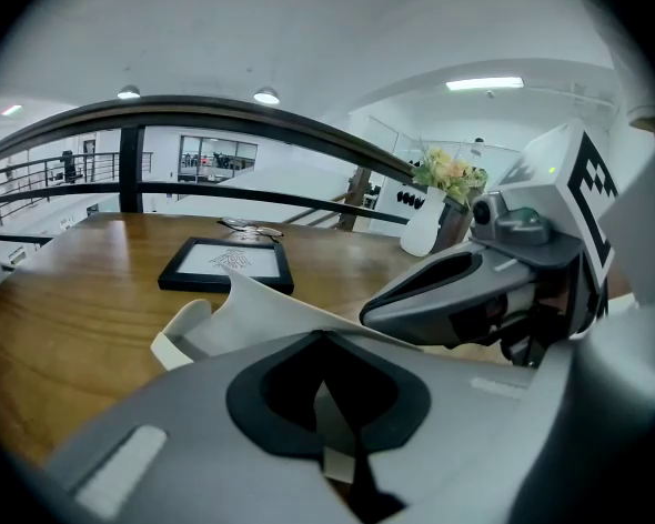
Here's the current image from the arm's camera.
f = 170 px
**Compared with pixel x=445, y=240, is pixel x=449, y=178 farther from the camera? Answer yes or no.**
No.

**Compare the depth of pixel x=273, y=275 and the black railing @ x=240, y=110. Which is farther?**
The black railing @ x=240, y=110, I'd say.

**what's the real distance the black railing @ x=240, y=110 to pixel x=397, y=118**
About 152.7 inches.

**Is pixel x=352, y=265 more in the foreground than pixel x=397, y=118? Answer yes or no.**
Yes.

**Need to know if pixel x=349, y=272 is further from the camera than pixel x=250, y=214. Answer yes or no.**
No.

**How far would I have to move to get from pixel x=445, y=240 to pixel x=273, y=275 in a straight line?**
Best guess: 45.1 inches.

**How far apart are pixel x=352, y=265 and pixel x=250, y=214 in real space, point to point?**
71.2 inches or so.

